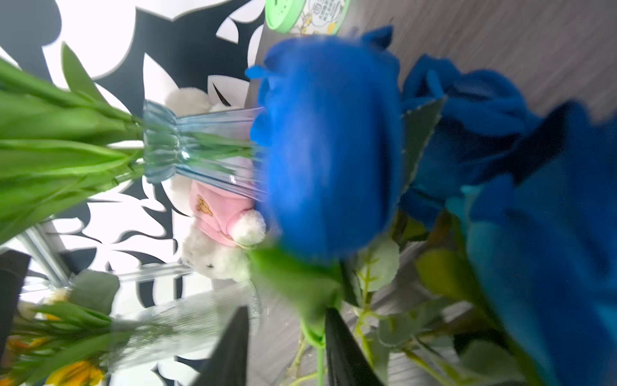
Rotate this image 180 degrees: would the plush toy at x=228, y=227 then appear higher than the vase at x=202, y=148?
yes
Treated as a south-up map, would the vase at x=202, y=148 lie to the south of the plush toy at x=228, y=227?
yes
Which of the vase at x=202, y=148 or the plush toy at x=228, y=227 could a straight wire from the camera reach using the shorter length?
the vase
